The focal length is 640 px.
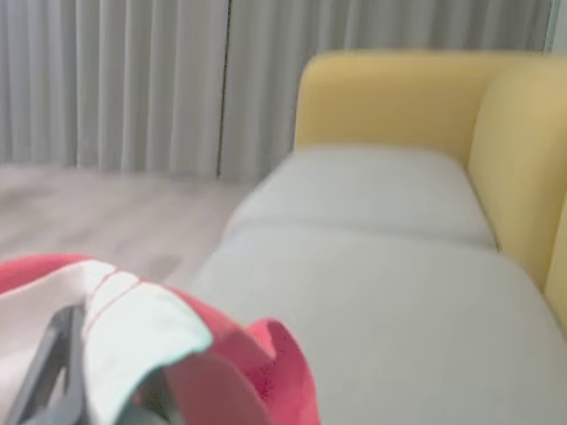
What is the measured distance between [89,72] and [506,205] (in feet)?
8.930

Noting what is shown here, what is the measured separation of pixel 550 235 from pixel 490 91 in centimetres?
110.8

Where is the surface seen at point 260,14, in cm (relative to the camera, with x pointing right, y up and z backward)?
(-13.8, 102.0, -353.2)

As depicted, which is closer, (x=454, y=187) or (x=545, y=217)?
(x=545, y=217)

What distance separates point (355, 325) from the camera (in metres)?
0.913

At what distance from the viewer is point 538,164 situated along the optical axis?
1.455m

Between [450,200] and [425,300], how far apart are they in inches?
30.46

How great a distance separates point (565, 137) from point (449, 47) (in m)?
2.190

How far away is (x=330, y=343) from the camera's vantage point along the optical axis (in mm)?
851

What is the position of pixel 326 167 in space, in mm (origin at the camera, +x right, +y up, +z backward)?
(117, 133, -2086)

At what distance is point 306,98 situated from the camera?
2.725m

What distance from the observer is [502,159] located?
1.815m

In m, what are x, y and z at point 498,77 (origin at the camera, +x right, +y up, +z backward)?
(0.671, 0.434, -2.435)

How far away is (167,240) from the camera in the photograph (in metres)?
2.467

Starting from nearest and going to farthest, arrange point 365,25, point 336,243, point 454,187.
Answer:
point 336,243, point 454,187, point 365,25

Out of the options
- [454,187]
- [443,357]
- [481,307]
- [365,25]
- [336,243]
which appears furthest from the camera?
[365,25]

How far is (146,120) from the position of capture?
371.4 centimetres

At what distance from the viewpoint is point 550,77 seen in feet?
5.543

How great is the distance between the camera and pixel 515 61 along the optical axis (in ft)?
8.031

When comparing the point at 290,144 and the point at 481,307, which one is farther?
the point at 290,144

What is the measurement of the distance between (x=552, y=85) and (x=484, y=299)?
2.380ft

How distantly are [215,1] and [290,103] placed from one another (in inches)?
26.03

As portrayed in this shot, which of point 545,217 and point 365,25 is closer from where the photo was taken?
point 545,217
